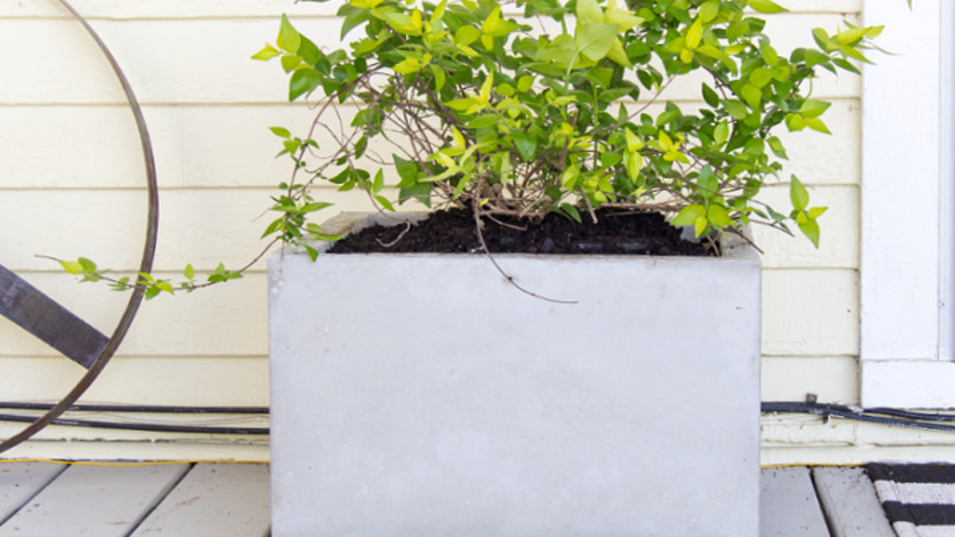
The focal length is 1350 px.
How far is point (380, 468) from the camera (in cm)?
123.9
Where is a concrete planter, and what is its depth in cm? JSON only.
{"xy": [516, 420], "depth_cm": 122.9}
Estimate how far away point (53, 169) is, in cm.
155.5
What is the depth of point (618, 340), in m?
1.220
